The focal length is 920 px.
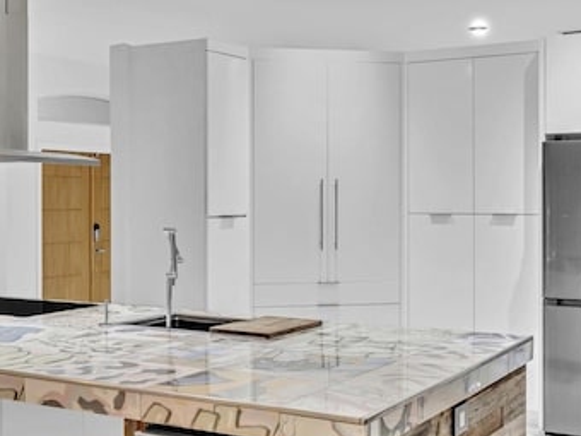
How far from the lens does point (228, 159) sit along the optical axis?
5.42 meters

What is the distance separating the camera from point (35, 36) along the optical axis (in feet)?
22.6

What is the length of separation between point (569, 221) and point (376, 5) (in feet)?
6.15

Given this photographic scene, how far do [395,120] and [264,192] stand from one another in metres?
0.92

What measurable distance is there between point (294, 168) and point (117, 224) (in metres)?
1.14

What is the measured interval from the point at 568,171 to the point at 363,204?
3.93 ft

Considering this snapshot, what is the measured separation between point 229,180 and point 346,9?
4.91 feet

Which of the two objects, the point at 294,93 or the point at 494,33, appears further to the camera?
the point at 494,33

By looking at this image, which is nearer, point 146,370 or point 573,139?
point 146,370

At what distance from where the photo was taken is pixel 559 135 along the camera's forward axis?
17.4 feet

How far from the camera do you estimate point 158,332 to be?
3.16 metres

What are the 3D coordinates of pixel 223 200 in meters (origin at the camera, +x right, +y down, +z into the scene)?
(-0.40, -0.10, 5.38)

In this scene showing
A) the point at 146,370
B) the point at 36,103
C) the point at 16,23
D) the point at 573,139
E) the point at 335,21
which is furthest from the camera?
the point at 36,103

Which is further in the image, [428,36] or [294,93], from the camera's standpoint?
[428,36]

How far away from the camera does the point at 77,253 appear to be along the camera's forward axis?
329 inches

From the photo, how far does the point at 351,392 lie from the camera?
7.31 feet

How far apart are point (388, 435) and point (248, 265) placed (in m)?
3.55

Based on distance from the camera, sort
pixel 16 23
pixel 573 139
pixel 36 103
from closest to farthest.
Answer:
1. pixel 16 23
2. pixel 573 139
3. pixel 36 103

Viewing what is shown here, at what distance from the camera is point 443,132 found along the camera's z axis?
18.4 ft

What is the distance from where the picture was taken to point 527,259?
545 cm

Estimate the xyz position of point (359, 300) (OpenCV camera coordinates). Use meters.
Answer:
(0.42, 0.51, 5.73)

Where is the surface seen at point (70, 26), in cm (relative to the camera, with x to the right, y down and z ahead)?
(-159, -138, 652)

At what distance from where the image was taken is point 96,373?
7.94 ft
